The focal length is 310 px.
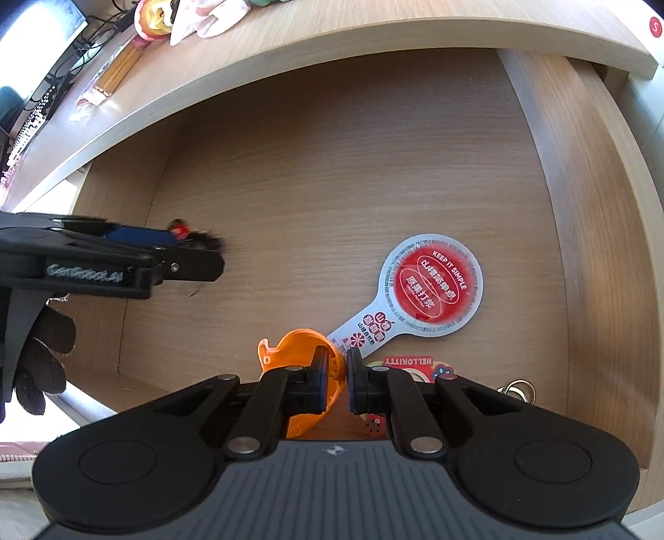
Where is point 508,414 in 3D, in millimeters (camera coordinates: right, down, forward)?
(42, 33, 59)

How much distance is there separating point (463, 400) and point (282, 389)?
4.8 centimetres

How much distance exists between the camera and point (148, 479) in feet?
0.127

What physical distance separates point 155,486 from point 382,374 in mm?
72

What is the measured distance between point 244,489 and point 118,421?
0.119 ft

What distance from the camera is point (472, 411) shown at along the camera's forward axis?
0.063m

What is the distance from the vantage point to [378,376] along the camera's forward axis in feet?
0.304

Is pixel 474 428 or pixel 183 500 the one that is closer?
pixel 183 500

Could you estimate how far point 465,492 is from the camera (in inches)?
1.56

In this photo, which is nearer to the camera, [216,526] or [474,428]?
[216,526]

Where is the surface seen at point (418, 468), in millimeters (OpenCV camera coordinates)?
(16, 36, 48)

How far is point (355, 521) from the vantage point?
0.036 meters

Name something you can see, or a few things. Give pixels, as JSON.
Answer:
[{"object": "orange plastic toy", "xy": [300, 353]}, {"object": "key ring", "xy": [517, 391]}, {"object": "keychain", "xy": [182, 231]}]

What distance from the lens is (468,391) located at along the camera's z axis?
0.255 ft

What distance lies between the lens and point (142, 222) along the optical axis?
31.2cm

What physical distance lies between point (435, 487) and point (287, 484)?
0.026 metres

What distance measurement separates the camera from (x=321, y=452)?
0.053 m
